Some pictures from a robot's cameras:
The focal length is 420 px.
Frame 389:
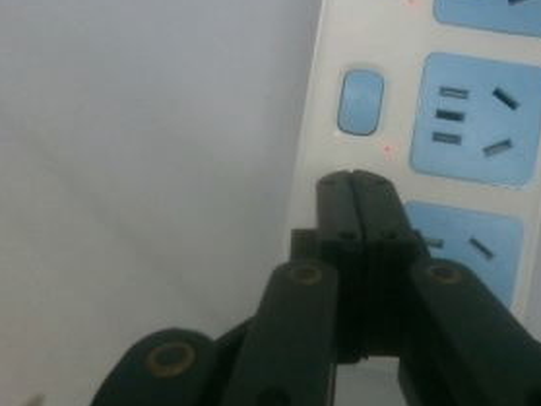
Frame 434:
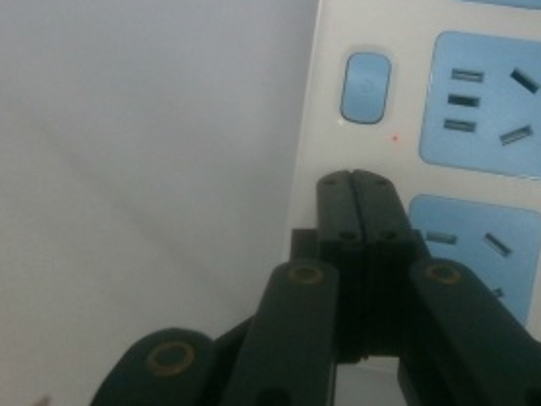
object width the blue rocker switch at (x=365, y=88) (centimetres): 1
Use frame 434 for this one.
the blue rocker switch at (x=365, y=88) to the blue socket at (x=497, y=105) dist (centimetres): 3
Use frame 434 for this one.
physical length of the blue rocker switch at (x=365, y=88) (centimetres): 2
